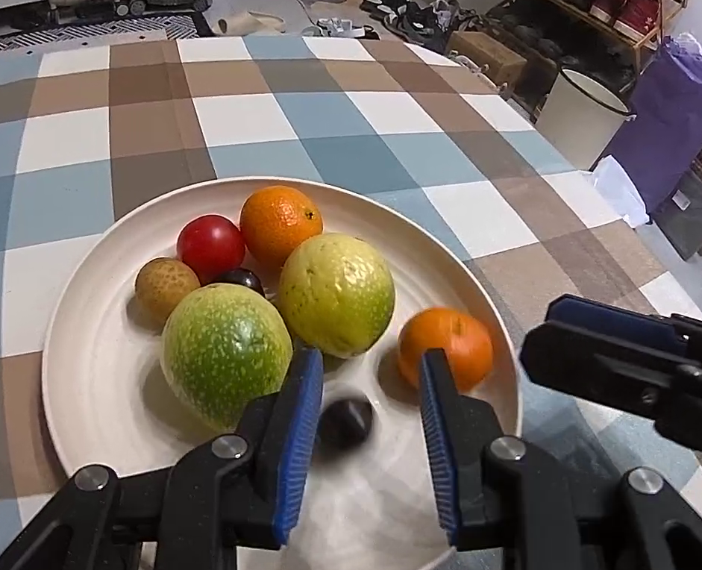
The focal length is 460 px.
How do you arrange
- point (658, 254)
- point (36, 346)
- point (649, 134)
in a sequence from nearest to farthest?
point (36, 346), point (649, 134), point (658, 254)

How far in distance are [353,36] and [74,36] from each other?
0.931 m

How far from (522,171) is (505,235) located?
0.092 metres

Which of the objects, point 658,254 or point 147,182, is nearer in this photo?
point 147,182

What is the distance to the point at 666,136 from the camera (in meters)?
1.035

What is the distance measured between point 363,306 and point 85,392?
116 millimetres

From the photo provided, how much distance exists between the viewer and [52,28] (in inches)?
45.21

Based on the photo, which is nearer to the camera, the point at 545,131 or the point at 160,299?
the point at 160,299

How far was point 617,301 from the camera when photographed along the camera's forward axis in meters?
0.283

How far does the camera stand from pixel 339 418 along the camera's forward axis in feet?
0.547

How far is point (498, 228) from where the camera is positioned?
298 mm

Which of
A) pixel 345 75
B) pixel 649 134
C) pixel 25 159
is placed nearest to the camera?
pixel 25 159

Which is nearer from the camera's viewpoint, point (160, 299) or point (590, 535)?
point (590, 535)

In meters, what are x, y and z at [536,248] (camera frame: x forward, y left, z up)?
(0.296, -0.126, 0.024)

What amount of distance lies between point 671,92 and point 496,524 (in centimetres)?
135.5

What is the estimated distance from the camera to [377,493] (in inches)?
6.67

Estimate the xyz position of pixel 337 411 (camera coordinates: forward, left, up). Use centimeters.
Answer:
(16.7, 0.5, -4.7)

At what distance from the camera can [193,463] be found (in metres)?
0.075

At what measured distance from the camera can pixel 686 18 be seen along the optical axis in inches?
39.41

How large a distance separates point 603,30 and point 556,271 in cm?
129.5

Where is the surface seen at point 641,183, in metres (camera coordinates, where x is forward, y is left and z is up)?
(1.163, -0.879, 0.291)

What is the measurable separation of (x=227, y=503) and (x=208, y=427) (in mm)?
106

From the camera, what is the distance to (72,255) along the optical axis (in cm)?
20.3
